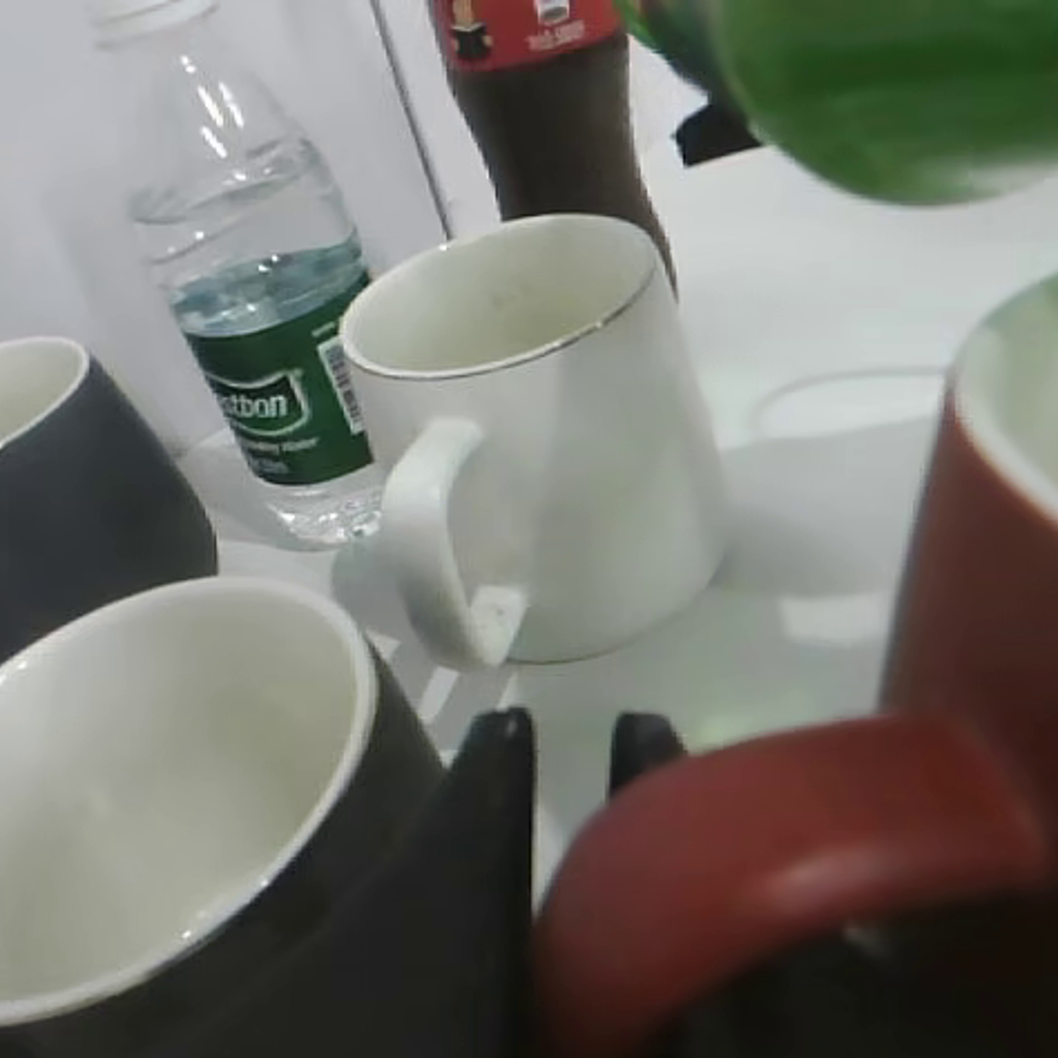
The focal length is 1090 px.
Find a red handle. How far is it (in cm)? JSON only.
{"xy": [760, 847], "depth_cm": 6.9}
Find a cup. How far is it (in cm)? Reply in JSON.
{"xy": [536, 422], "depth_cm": 24.2}
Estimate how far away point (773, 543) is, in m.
0.29
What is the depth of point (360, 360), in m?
0.26
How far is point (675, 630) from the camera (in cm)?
27.7
